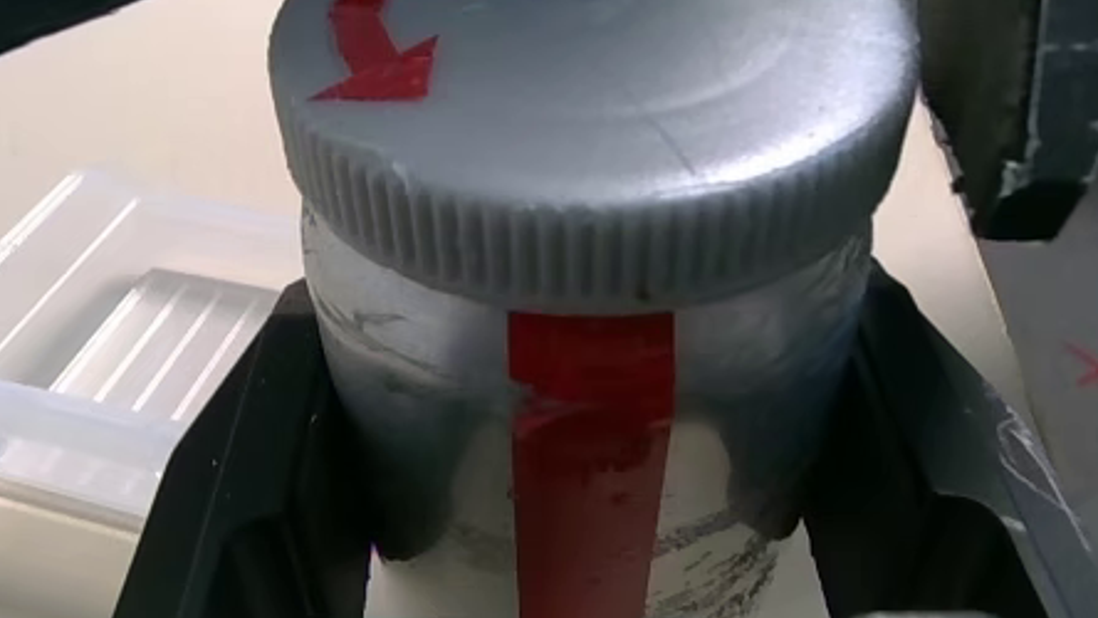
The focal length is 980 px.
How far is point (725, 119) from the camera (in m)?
0.070
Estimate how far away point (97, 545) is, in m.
0.242
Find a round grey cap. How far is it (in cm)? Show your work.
Location: (592, 97)
Opposite edges: (275, 96), (911, 96)
Size in pixels = 911 - 275 = 636 px
Physical size ≈ 4.8 cm
Depth = focal length × physical size / size in pixels = 980 × 4.8 / 636 = 7.4 cm
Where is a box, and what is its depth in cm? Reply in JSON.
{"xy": [82, 344], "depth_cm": 29.6}
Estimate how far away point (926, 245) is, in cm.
34.0
